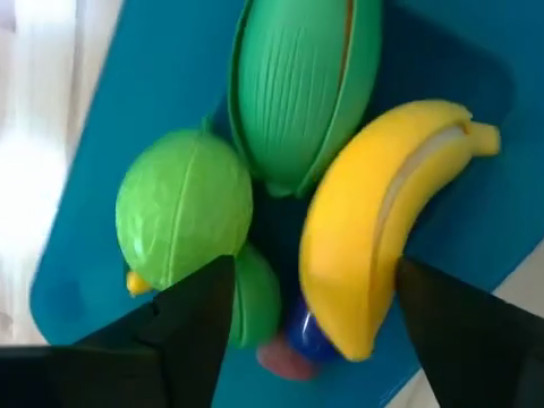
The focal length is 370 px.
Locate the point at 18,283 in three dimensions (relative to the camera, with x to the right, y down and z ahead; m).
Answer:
(-0.196, 0.062, 0.287)

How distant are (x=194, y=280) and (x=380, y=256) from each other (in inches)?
2.01

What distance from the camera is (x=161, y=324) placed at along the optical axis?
0.065 meters

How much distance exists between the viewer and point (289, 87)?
10.9 cm

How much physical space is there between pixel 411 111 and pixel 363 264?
4.9 centimetres

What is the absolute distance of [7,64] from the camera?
238 millimetres

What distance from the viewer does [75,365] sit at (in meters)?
0.038

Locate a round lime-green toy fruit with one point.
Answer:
[184, 210]

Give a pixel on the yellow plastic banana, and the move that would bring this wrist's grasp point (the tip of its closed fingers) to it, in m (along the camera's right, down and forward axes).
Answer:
(372,227), offset (0.014, -0.014, -0.008)

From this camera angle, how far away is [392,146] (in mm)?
106

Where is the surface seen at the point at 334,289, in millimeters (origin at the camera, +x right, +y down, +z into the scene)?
(18, 25, 105)

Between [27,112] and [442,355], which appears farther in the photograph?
[27,112]

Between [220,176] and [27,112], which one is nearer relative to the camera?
[220,176]

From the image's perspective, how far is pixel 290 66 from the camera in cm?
10.7

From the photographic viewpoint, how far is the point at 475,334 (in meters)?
0.067

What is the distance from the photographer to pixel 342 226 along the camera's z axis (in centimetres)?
10.4

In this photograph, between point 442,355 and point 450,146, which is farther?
point 450,146

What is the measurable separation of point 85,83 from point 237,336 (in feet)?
0.590

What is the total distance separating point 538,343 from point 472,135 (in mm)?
76
